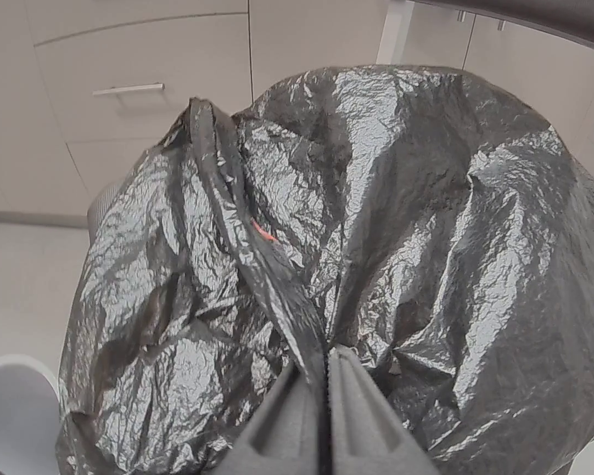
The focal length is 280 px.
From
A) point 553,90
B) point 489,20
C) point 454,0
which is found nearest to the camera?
point 454,0

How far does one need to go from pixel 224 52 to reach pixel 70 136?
0.41m

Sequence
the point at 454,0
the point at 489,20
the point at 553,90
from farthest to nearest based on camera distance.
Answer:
the point at 553,90
the point at 489,20
the point at 454,0

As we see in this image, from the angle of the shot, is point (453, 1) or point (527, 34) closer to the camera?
point (453, 1)

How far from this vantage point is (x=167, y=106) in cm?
47.4

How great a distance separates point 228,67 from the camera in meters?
0.42

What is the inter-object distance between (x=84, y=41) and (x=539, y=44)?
838mm

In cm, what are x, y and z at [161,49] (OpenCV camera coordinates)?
(-23.7, -31.0, 39.4)

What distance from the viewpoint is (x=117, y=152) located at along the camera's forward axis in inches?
21.50

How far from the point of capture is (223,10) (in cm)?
35.3

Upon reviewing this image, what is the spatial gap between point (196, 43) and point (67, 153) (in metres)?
0.42

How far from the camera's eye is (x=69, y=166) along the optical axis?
1.864 ft

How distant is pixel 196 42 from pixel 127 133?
0.807ft

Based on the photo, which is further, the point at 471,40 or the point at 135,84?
the point at 135,84

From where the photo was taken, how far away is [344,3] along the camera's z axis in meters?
0.34

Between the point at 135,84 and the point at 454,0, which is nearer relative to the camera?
the point at 454,0

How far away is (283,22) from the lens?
369mm

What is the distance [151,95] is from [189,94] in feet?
0.25

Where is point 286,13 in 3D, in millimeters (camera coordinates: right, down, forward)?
(-21, -342, 359)

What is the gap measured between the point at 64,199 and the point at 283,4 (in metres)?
0.72

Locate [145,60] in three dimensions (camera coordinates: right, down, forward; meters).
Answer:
(-0.271, -0.298, 0.407)

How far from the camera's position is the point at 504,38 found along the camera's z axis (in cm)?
34.6

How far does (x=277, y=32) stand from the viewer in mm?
381
